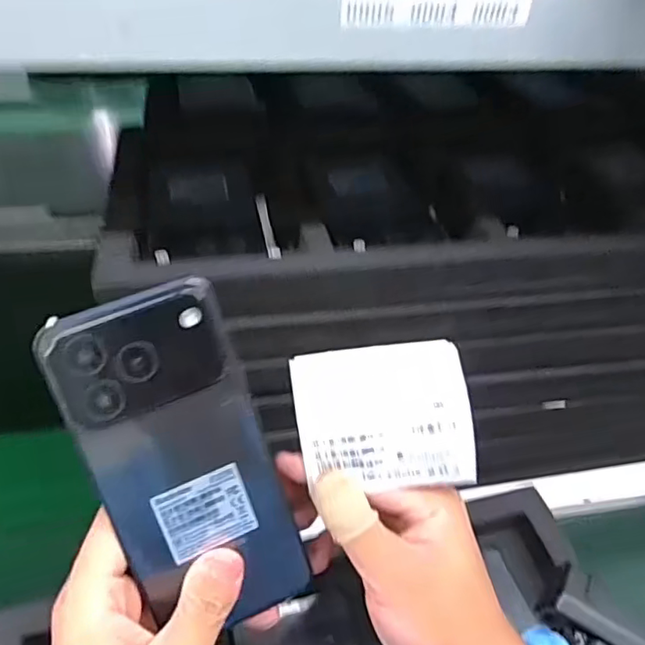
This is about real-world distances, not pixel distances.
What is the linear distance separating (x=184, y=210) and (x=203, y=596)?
0.239m

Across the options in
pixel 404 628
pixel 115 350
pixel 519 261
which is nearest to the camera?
pixel 115 350

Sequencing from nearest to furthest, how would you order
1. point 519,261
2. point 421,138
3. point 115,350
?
1. point 115,350
2. point 519,261
3. point 421,138

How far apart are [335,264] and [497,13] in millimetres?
151

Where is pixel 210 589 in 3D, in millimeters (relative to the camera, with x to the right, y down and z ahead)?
(-49, 117, 255)

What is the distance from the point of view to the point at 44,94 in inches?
49.21

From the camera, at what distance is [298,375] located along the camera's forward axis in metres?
0.282

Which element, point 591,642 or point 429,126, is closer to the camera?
point 591,642

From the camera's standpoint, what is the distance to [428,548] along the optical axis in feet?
0.914

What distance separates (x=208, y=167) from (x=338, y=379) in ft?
0.778

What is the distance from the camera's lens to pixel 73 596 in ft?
0.794

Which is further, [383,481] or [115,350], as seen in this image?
[383,481]

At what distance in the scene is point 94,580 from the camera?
244mm

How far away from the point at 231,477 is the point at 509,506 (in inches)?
9.94

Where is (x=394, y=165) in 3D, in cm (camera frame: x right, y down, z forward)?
(5.8, -12.5, 46.5)

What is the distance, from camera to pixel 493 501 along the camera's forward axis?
438 millimetres

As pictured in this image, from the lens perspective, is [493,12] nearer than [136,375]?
No

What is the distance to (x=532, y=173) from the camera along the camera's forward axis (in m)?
0.461

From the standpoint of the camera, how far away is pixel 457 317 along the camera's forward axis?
367 millimetres

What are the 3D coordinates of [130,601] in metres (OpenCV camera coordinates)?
(-0.084, 0.122, 0.254)

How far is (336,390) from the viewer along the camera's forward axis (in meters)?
0.283

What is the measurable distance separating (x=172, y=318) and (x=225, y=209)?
163mm

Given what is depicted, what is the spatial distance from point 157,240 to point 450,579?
0.813ft
